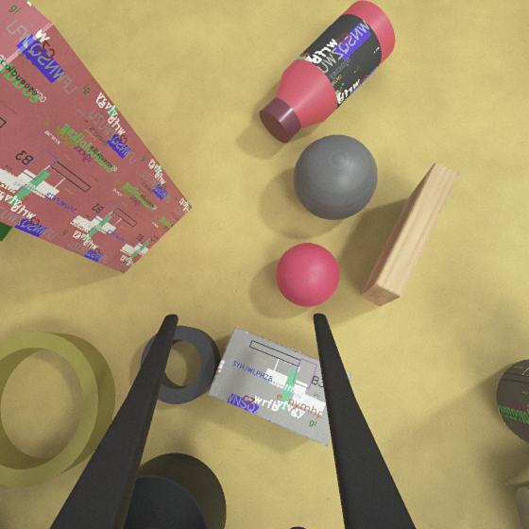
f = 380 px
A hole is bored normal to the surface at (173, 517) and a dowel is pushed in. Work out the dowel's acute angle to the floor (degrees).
approx. 90°
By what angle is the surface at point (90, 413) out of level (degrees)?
approx. 0°
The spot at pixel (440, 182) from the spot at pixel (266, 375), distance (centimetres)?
approx. 15.4 cm
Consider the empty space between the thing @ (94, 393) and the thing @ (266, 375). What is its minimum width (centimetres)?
approx. 7.5 cm
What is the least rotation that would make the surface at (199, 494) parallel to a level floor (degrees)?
approx. 90°
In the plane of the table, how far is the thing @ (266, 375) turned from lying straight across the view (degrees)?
approx. 21°
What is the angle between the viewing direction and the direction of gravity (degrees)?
approx. 13°
